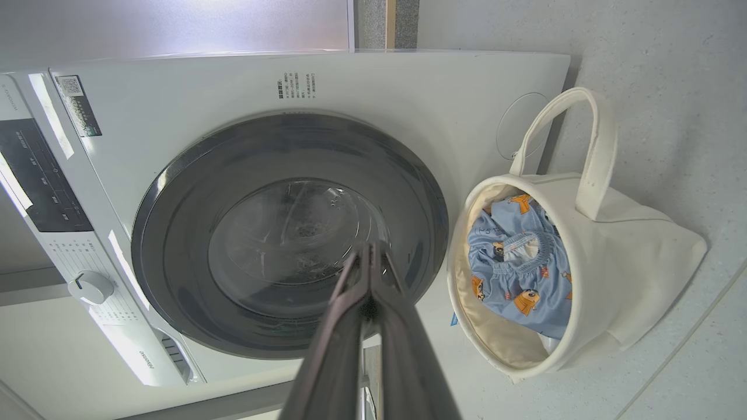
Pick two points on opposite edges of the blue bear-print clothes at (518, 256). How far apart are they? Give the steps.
Real size ≈ 19.5 cm
Opposite edges: (510, 197), (528, 328)
Apparent size = √((528 − 510)² + (328 − 197)²) = 132 px
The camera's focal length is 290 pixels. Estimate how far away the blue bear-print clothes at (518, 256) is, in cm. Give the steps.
Depth = focal length × real size ÷ apparent size = 290 × 19.5 ÷ 132 = 42.8 cm
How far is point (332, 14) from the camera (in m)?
1.160
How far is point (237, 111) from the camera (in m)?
0.372
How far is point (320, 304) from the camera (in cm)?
59.0
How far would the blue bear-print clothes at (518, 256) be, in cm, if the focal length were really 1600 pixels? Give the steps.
Depth = focal length × real size ÷ apparent size = 1600 × 19.5 ÷ 132 = 236.4 cm
